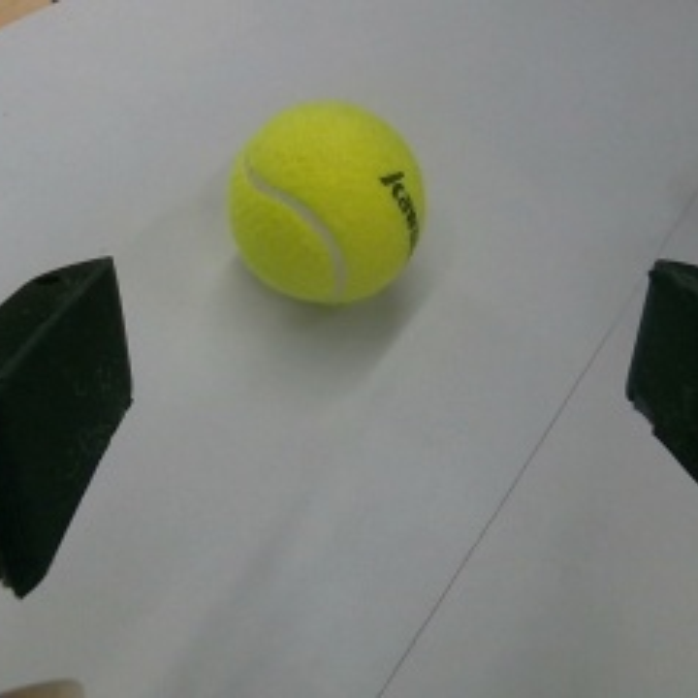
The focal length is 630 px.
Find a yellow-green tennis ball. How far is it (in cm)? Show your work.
Pixel: (324, 181)
Edge pixels: (327, 103), (327, 301)
Size in pixels = 301 - 103 = 198 px
True size ≈ 6.1 cm
Depth = focal length · true size / size in pixels = 630 · 6.1 / 198 = 19.4 cm
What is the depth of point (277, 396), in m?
0.210
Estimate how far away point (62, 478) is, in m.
0.082
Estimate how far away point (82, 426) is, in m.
0.087
